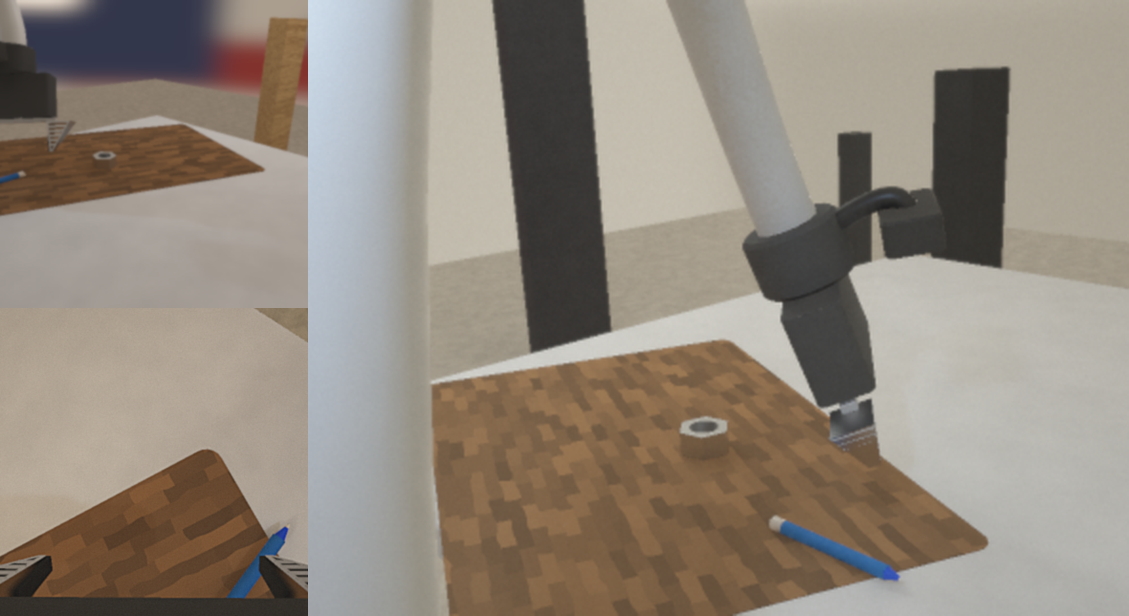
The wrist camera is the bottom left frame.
How far do I need to slide sideways to line up with the pen seen at (252, 568)?
Options: right: 66mm | left: 66mm

right: 66mm

if the hand moves 90mm straight ahead, does it still fall short of the pen seen at (252, 568)
Options: Yes | No

No

